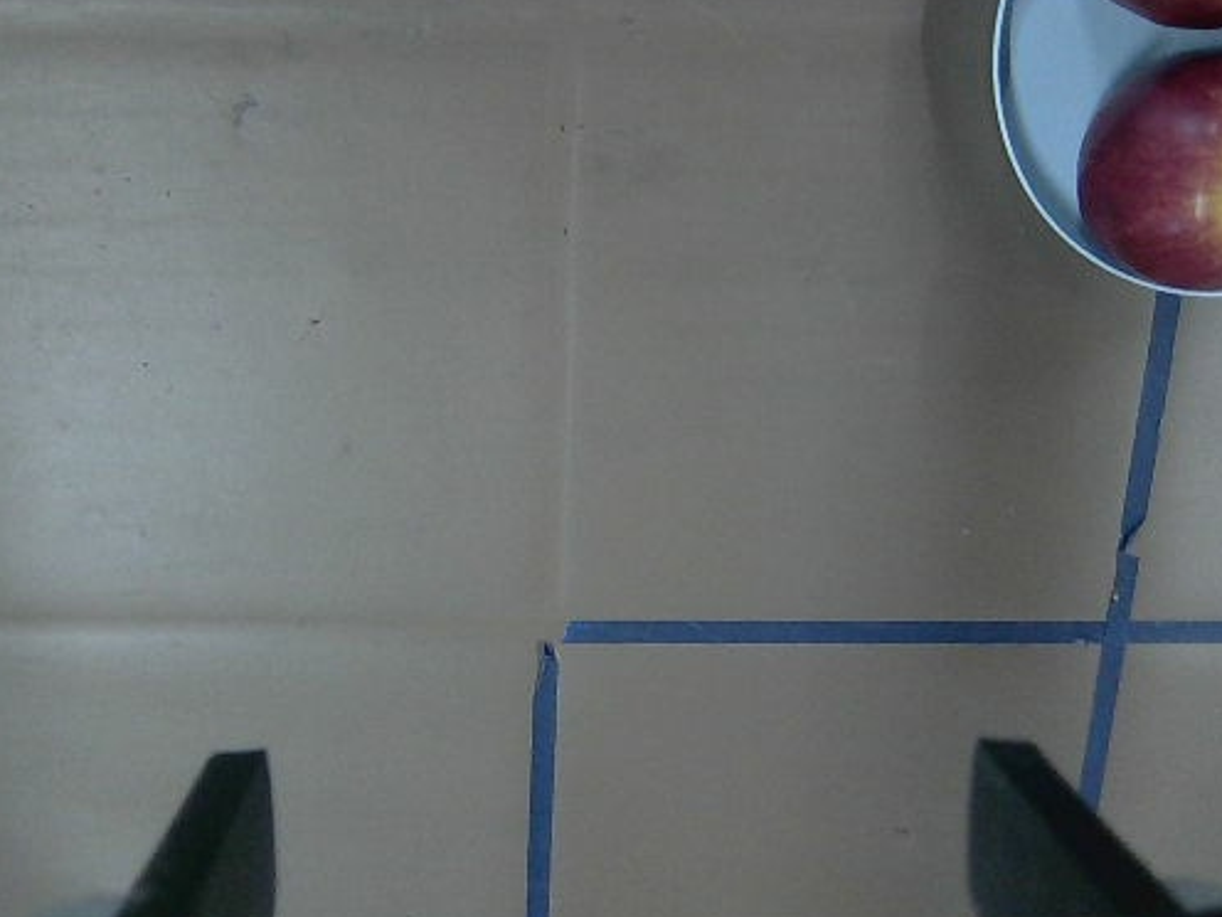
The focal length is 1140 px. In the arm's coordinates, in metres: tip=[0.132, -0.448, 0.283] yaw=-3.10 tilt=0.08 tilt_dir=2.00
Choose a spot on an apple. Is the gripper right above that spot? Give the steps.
Apple: pixel (1196, 168)
Spot straight below the gripper: (543, 381)
Gap right in the image ≈ 0.207 m
Gap up in the image ≈ 0.076 m
Image right, in the arm's axes = (cos(yaw), sin(yaw)) = (cos(-3.10), sin(-3.10)) = (-0.999, -0.042)
Image up, in the arm's axes = (-sin(yaw), cos(yaw)) = (0.042, -0.999)
Move = gap right × image right + gap up × image up = 0.207 × (-0.999, -0.042) + 0.076 × (0.042, -0.999) = (-0.204, -0.085) m
New position = tip + move = (0.132, -0.448) + (-0.204, -0.085) = (-0.072, -0.533) m
Length of the move = √((-0.204)² + (-0.085)²) = 0.221 m
Lined up (within 0.02 m)? 0.221 ≥ 0.02, so no
